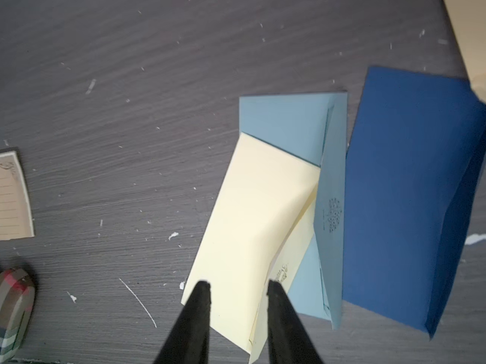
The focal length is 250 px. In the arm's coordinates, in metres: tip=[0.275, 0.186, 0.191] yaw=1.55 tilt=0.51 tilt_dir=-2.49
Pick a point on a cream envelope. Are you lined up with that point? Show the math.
Cream envelope: at (254, 242)
Going straight down, the gripper lands at: (299, 191)
Error right in the image ~ -0.047 m
Error up in the image ~ -0.057 m
Image right, in the arm's axes = (cos(yaw), sin(yaw)) = (cos(1.55), sin(1.55)) = (0.021, 1.000)
Image up, in the arm's axes = (-sin(yaw), cos(yaw)) = (-1.000, 0.021)
Move = error right * image right + error up * image up = -0.047 * (0.021, 1.000) + (-0.057) * (-1.000, 0.021) = (0.056, -0.048) m
Target = tip + move = (0.275, 0.186) + (0.056, -0.048) = (0.331, 0.138) m
Length of the move = sqrt(0.056**2 + (-0.048)**2) = 0.074 m
Lined up (within 0.02 m)? 0.074 >= 0.02, so no
